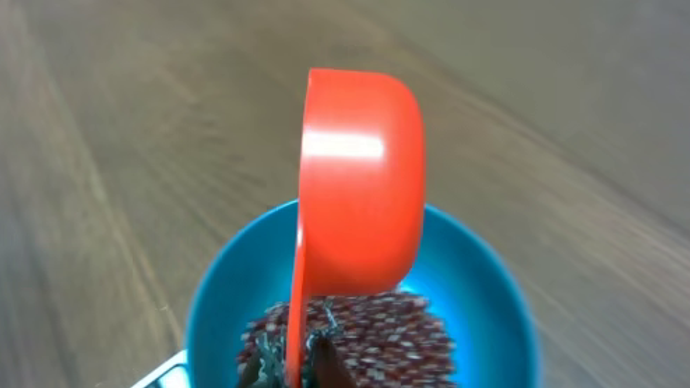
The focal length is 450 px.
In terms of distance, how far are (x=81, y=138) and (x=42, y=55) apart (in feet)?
0.60

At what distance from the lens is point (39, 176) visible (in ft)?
1.33

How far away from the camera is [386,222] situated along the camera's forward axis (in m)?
0.10

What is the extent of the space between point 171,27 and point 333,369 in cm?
59.2

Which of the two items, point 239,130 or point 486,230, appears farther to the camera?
point 239,130

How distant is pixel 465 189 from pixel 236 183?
0.20 metres

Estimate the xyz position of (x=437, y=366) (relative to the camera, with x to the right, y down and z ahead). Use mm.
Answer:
(53, 99, 264)

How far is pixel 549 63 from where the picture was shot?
527 millimetres

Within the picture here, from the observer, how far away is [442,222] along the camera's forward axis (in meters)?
0.26

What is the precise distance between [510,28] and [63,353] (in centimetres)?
57.8

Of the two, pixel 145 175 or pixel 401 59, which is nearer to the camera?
pixel 145 175

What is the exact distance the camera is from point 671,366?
319mm

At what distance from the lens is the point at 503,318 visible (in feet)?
0.79

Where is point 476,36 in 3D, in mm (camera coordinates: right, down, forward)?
(158, -189, 559)

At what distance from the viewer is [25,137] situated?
0.44 m

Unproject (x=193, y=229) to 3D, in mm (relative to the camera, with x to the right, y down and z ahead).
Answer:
(-128, 30, 375)

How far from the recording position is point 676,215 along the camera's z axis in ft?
1.30

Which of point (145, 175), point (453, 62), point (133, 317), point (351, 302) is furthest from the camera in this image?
point (453, 62)

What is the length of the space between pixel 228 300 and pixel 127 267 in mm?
146

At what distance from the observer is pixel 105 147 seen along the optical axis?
17.01 inches

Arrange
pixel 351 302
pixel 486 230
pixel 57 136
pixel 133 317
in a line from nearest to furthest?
pixel 351 302
pixel 133 317
pixel 486 230
pixel 57 136

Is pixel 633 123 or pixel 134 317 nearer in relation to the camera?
pixel 134 317

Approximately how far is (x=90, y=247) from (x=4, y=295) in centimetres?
7.0
